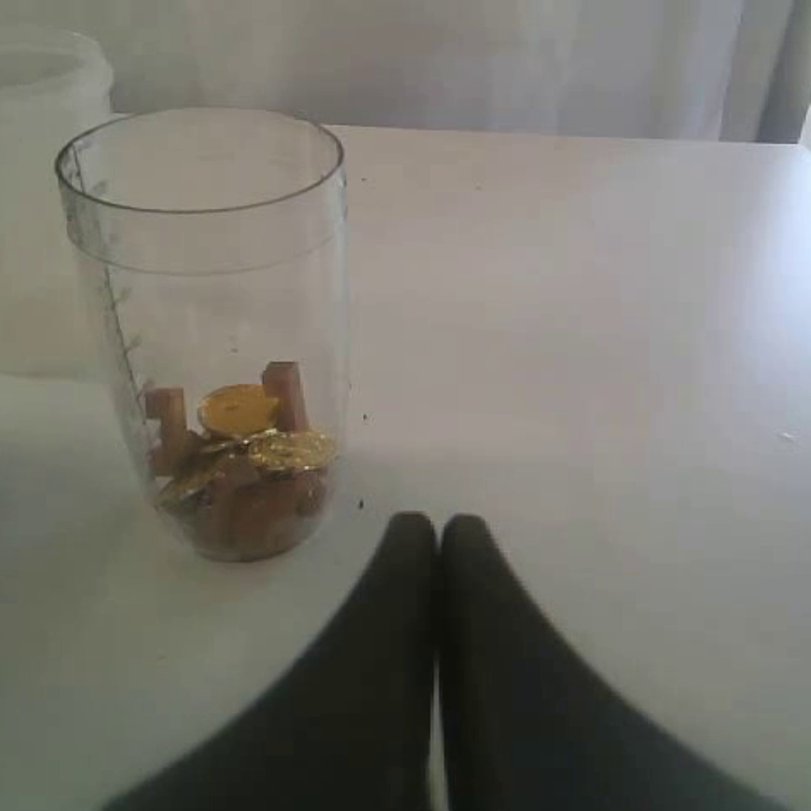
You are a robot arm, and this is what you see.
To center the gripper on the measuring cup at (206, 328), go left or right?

left

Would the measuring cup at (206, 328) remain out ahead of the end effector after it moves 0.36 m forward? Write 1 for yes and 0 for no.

0

